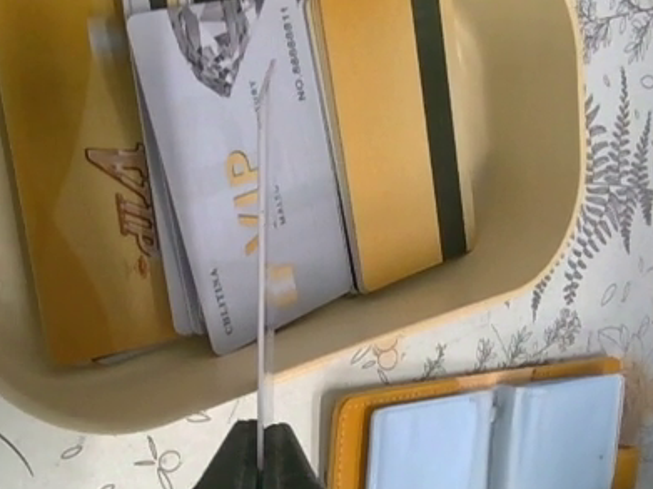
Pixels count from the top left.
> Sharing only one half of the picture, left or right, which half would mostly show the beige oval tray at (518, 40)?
Right.
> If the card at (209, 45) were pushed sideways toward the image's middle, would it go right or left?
Right.
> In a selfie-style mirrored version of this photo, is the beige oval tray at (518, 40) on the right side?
No.
